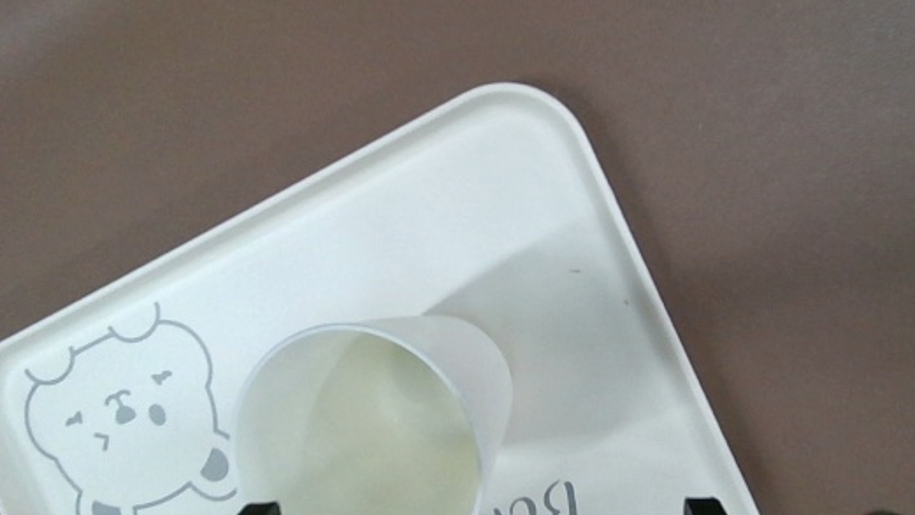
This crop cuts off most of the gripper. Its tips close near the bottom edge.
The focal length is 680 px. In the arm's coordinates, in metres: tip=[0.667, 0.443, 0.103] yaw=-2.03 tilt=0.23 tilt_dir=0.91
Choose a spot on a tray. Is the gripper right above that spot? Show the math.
Tray: at (541, 190)
Where the gripper would land: (555, 399)
Error right in the picture ~ -0.004 m
Error up in the picture ~ 0.080 m
Picture right, in the arm's axes = (cos(yaw), sin(yaw)) = (cos(-2.03), sin(-2.03)) = (-0.443, -0.896)
Picture up, in the arm's axes = (-sin(yaw), cos(yaw)) = (0.896, -0.443)
Move = error right * picture right + error up * picture up = -0.004 * (-0.443, -0.896) + 0.080 * (0.896, -0.443) = (0.073, -0.032) m
Target = tip + move = (0.667, 0.443) + (0.073, -0.032) = (0.740, 0.411) m
Distance to move = sqrt(0.073**2 + (-0.032)**2) = 0.080 m
Lined up (within 0.02 m)? 0.080 >= 0.02, so no
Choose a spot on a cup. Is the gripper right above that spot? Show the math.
Cup: at (374, 445)
Where the gripper would land: (555, 399)
Error right in the picture ~ -0.069 m
Error up in the picture ~ -0.017 m
Picture right, in the arm's axes = (cos(yaw), sin(yaw)) = (cos(-2.03), sin(-2.03)) = (-0.443, -0.896)
Picture up, in the arm's axes = (-sin(yaw), cos(yaw)) = (0.896, -0.443)
Move = error right * picture right + error up * picture up = -0.069 * (-0.443, -0.896) + (-0.017) * (0.896, -0.443) = (0.015, 0.069) m
Target = tip + move = (0.667, 0.443) + (0.015, 0.069) = (0.682, 0.512) m
Distance to move = sqrt(0.015**2 + 0.069**2) = 0.071 m
Lined up (within 0.02 m)? 0.071 >= 0.02, so no
